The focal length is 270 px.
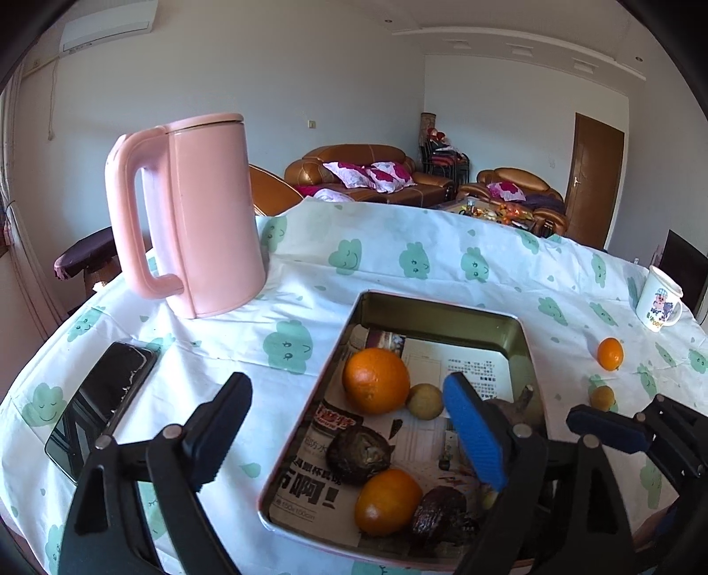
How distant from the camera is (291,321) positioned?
0.262 metres

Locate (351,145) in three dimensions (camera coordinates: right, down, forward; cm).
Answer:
(5.2, -178.6, 270.0)

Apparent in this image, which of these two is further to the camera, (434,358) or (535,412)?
(434,358)

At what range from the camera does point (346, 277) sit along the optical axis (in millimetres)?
336

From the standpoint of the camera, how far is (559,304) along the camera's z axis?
0.993ft

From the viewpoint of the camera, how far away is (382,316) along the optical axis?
0.249 metres

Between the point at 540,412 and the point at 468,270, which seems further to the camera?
the point at 468,270

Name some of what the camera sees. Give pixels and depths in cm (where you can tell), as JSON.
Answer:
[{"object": "pink electric kettle", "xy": [194, 212], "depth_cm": 22.1}, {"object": "small tangerine", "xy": [610, 354]}, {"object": "small yellowish fruit", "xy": [424, 401], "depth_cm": 16.8}, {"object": "dark wrinkled fruit", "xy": [359, 453], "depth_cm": 13.5}, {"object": "large orange", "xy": [376, 380], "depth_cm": 17.0}, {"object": "rectangular tin tray", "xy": [442, 304], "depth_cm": 22.5}]

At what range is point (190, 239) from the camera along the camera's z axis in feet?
0.756

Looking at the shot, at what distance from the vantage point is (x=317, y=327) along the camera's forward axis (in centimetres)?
25.6

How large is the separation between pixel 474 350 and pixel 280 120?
2.738 meters

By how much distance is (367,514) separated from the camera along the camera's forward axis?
0.340ft

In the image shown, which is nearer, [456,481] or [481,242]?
[456,481]

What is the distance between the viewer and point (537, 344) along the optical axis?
0.779 feet

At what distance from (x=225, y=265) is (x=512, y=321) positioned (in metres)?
0.287

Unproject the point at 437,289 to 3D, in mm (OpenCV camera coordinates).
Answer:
(115, -16, 327)

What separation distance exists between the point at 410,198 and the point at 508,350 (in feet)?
8.660

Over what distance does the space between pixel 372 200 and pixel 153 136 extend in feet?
6.988
